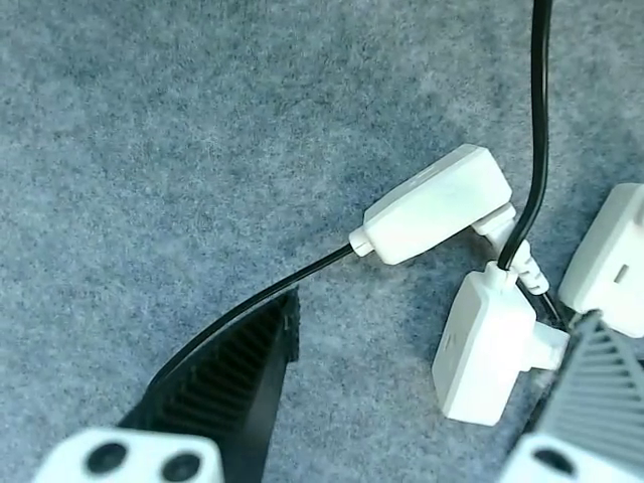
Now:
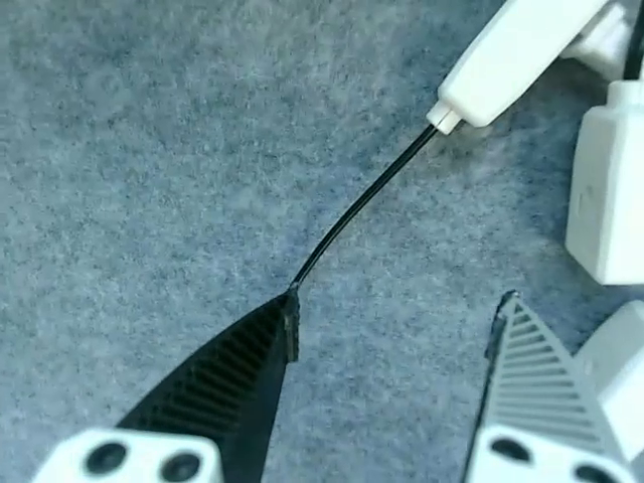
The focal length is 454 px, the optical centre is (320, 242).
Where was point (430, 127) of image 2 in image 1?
[349, 246]
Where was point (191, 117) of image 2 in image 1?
[140, 158]
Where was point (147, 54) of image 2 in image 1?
[112, 86]
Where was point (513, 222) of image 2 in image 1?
[397, 336]
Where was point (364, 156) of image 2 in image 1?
[290, 244]
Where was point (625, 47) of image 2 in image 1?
[510, 239]
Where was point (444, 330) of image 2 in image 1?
[318, 409]
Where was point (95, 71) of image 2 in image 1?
[53, 82]
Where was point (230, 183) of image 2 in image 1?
[162, 229]
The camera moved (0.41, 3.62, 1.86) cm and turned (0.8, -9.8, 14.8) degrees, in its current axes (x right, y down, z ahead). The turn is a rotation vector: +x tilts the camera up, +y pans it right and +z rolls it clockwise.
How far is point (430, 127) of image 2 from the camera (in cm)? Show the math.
In image 1: (349, 246)
Lens distortion: small
Corrected for the turn = (349, 246) rotated by (-0.8, 9.8, -14.8) degrees = (429, 235)
Disparity in y = 235 - 127 = 108 px
Pixels from centre = 235 - 242 = -7 px
Depth = (focal length · move down - pixels from centre · move ahead) / disparity = (454 · 3.62 - (-7) · 1.86) / 108 = (1643.48 - (-13.02)) / 108 = 1656.5 / 108 = 15.3 cm
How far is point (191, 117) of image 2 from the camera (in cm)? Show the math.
In image 1: (140, 158)
Lens distortion: small
Corrected for the turn = (140, 158) rotated by (-0.8, 9.8, -14.8) degrees = (211, 205)
Disparity in y = 205 - 117 = 88 px
Pixels from centre = 205 - 242 = -37 px
Depth = (focal length · move down - pixels from centre · move ahead) / disparity = (454 · 3.62 - (-37) · 1.86) / 88 = (1643.48 - (-68.82)) / 88 = 1712.3 / 88 = 19.5 cm
